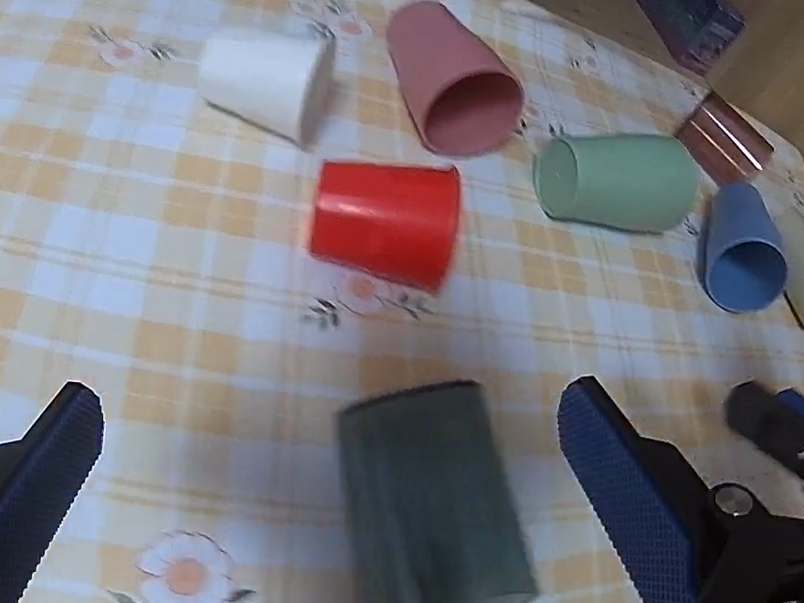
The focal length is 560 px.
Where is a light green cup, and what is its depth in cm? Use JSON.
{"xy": [618, 182], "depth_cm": 32.7}
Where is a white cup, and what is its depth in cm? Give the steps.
Position in the image: (265, 80)
Edges: (247, 122), (288, 32)
Apparent span = √((288 − 247)² + (122 − 32)²) = 99 px
Real span ≈ 5.6 cm
Depth = focal length × real span ÷ apparent span = 560 × 5.6 ÷ 99 = 31.7 cm
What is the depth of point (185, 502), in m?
0.21
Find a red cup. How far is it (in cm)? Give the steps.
Position in the image: (384, 221)
Edges: (312, 203), (458, 233)
Apparent span = √((458 − 312)² + (233 − 203)²) = 149 px
Real span ≈ 6.8 cm
Depth = focal length × real span ÷ apparent span = 560 × 6.8 ÷ 149 = 25.6 cm
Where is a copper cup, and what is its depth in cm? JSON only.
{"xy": [723, 140], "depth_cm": 44.0}
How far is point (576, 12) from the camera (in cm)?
63.9
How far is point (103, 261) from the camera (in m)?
0.26
